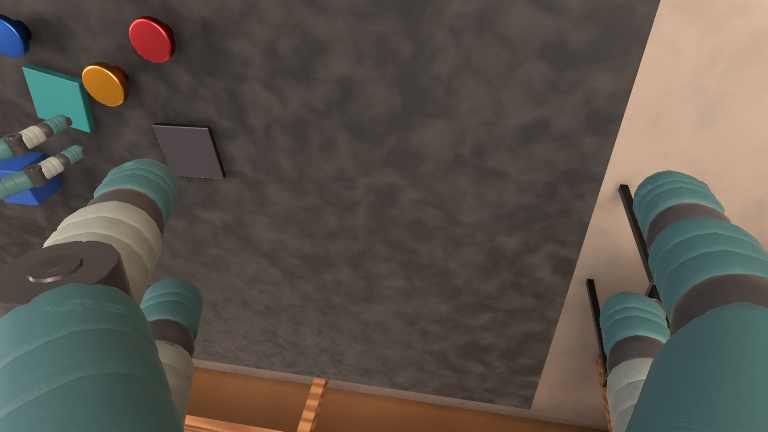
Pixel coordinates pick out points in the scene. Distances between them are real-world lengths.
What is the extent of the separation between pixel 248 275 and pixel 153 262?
845mm

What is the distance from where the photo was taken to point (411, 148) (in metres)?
0.648

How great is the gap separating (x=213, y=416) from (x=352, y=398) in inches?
30.13

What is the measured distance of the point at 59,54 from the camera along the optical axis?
657mm

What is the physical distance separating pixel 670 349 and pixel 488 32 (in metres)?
0.528

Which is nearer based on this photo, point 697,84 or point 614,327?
point 614,327

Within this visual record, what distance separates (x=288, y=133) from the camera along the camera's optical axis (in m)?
0.671

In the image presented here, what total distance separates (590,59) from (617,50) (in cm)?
2.8

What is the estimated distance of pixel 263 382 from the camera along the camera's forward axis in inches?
105.35

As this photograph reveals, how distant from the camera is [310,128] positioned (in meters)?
0.658

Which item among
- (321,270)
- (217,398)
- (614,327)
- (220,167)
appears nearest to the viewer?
(614,327)

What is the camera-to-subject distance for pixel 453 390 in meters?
1.026

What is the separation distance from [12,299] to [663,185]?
0.126 meters

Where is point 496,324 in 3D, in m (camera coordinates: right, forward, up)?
(0.209, 0.856, -0.201)

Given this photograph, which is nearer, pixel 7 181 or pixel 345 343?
pixel 7 181

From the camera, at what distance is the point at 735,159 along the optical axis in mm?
1345

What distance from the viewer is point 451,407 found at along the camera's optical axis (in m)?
2.512

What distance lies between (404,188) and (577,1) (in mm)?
327

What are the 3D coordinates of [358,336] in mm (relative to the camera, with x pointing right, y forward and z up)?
(-53, 962, -252)

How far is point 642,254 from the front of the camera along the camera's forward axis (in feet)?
4.053

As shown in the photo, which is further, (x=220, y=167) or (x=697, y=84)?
(x=697, y=84)

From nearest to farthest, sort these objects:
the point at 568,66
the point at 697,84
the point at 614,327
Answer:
the point at 614,327 → the point at 568,66 → the point at 697,84

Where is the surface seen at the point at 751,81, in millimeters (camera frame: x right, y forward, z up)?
(960, 1204, 351)
